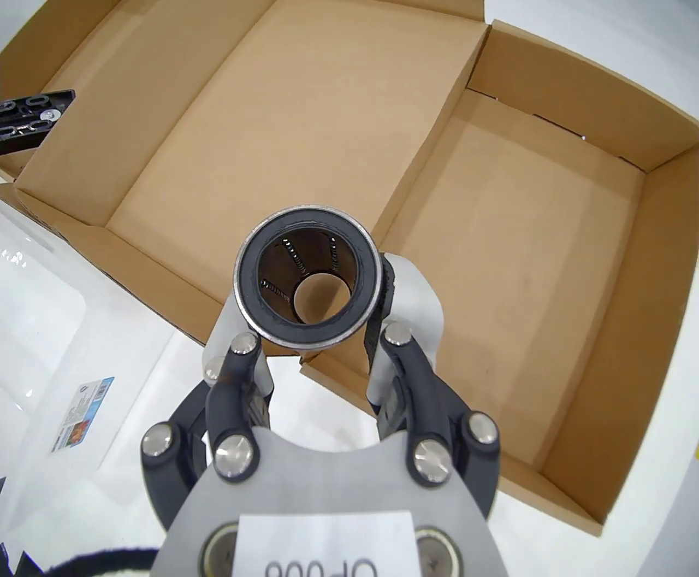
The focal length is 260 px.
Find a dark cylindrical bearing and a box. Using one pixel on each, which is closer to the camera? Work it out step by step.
Dark cylindrical bearing: pixel (304, 241), depth ≈ 10.5 cm
Box: pixel (535, 183), depth ≈ 23.4 cm
Depths: 10.5 < 23.4
Answer: dark cylindrical bearing
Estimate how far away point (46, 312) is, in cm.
25.5
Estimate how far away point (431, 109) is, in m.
0.189
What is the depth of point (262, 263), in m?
0.095
